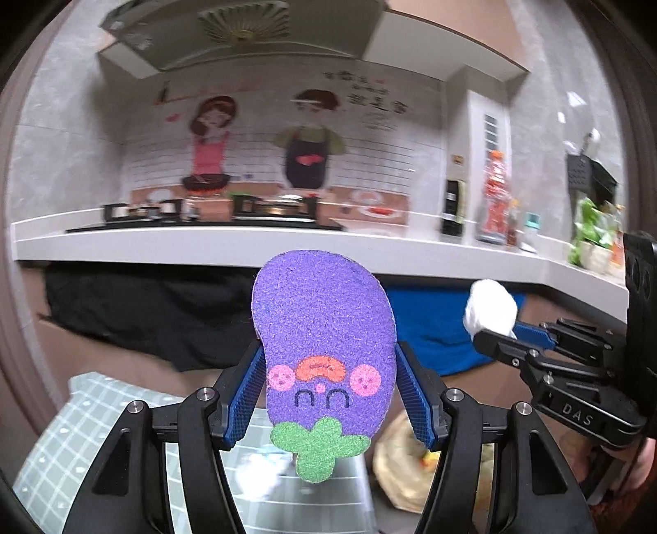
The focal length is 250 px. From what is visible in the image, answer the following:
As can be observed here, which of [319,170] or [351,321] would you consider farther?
[319,170]

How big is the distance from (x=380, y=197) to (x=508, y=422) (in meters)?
0.92

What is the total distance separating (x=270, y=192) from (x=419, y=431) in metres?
0.91

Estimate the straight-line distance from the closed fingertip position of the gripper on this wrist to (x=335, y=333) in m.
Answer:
0.03

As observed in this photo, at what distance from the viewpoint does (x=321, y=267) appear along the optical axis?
0.12m

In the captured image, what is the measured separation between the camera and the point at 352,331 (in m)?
0.11

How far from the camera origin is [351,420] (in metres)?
0.09

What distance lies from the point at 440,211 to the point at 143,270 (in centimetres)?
99.9

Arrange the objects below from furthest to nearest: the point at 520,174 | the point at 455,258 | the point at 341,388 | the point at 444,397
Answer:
the point at 520,174
the point at 455,258
the point at 341,388
the point at 444,397

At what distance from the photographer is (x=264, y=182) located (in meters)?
0.85

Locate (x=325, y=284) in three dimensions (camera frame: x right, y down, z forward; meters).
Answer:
(-0.002, 0.003, 0.118)

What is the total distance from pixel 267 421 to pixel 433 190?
0.95m

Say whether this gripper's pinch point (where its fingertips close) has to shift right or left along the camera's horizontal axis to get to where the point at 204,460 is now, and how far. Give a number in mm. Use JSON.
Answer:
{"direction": "left", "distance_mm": 31}

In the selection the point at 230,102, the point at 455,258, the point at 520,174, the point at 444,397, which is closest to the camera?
the point at 444,397

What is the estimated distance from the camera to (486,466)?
11.25 inches

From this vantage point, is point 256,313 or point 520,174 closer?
point 256,313

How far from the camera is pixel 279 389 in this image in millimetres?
94

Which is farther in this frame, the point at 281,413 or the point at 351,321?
the point at 351,321

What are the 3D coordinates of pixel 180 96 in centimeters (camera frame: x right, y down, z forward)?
(-61.2, -74.8, 70.6)

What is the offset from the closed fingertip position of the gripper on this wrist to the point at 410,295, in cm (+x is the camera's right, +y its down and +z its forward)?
(12.7, -0.6, 25.2)

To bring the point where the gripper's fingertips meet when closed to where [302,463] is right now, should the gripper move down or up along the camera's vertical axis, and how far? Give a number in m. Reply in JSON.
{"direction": "down", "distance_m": 0.044}

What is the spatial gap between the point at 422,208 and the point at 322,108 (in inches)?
21.61

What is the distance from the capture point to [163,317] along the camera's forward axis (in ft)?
1.13

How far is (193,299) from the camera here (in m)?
0.35

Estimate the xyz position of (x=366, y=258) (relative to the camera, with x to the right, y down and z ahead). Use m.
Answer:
(0.052, -0.027, 0.343)

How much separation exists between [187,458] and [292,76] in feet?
3.55

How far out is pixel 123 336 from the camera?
35.6 cm
